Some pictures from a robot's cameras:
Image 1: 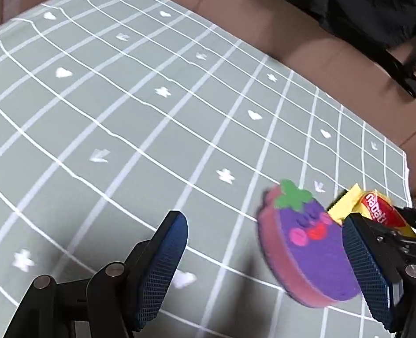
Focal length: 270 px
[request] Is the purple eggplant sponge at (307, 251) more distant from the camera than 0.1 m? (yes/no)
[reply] Yes.
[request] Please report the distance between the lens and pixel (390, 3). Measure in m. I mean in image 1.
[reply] Approximately 0.256 m.
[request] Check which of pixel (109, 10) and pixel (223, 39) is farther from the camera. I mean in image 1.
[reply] Pixel (223, 39).
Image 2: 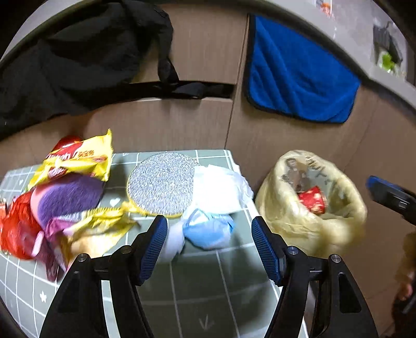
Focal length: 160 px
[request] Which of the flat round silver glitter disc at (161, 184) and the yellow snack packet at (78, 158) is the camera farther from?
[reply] The flat round silver glitter disc.
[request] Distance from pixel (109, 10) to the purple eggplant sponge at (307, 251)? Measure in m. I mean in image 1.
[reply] Approximately 0.369 m.
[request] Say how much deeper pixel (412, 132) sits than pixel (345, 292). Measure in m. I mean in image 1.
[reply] Approximately 0.214 m.
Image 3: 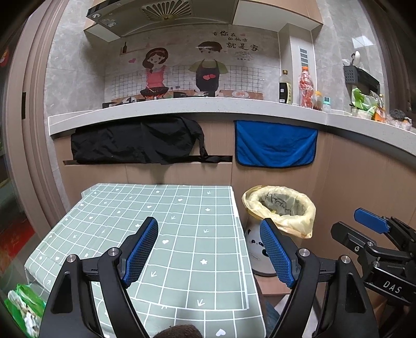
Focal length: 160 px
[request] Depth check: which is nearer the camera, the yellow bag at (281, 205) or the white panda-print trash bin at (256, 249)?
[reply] The white panda-print trash bin.
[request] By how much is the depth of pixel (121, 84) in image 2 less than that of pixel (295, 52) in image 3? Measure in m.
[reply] 0.523 m.
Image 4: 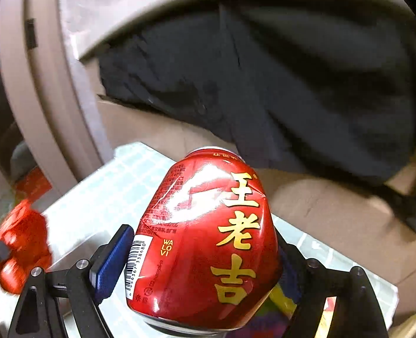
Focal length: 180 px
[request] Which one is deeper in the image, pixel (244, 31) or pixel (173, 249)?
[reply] Pixel (244, 31).
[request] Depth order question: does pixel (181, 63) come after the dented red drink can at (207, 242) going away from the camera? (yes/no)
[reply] Yes.
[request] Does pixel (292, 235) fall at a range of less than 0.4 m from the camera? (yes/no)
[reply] Yes.
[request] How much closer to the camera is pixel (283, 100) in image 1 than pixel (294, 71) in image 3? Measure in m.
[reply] 0.414 m.
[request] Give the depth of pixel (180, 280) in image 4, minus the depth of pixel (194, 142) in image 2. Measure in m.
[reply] -0.216 m.
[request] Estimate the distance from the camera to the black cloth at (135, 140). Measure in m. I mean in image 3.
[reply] Approximately 0.551 m.
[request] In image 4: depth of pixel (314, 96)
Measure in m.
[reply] Approximately 0.128 m.
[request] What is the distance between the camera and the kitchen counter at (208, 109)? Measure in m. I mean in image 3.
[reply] Approximately 0.508 m.
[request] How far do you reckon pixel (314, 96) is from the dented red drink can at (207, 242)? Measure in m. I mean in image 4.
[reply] Approximately 0.143 m.
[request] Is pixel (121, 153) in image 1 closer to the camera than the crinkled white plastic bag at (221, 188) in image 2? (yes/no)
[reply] No.
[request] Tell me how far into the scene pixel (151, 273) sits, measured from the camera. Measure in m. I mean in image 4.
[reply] Approximately 0.068 m.
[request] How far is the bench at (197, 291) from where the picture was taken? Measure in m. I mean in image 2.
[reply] Approximately 0.122 m.
